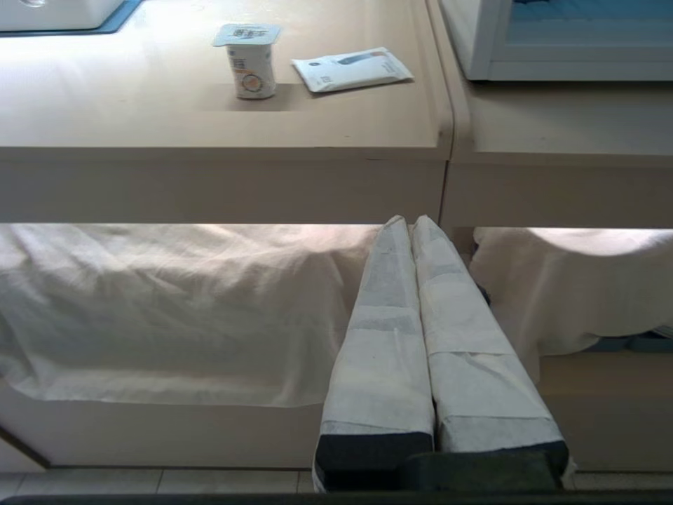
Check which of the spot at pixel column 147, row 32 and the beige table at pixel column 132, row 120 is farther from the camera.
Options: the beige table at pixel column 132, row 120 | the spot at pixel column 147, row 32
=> the spot at pixel column 147, row 32
